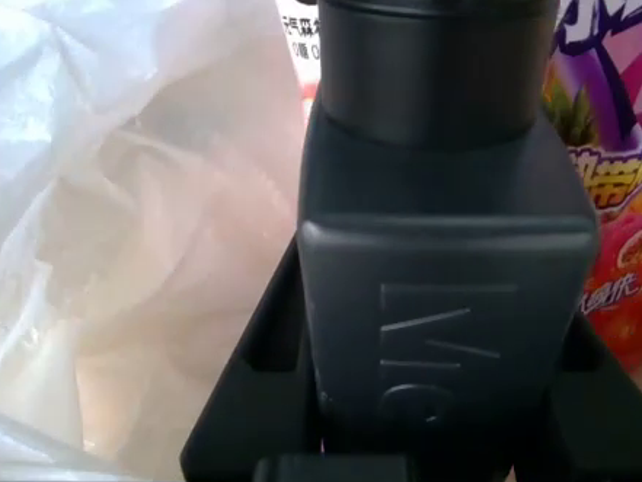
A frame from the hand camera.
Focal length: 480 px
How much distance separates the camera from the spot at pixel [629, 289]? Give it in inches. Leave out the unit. 5.0
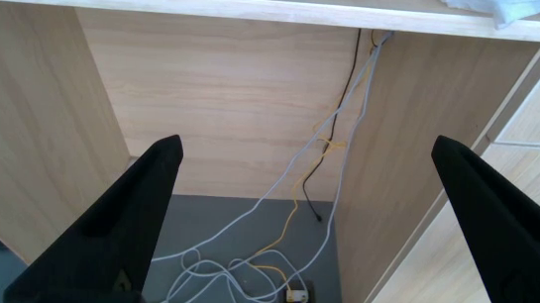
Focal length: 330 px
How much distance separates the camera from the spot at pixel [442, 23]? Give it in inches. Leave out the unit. 11.6
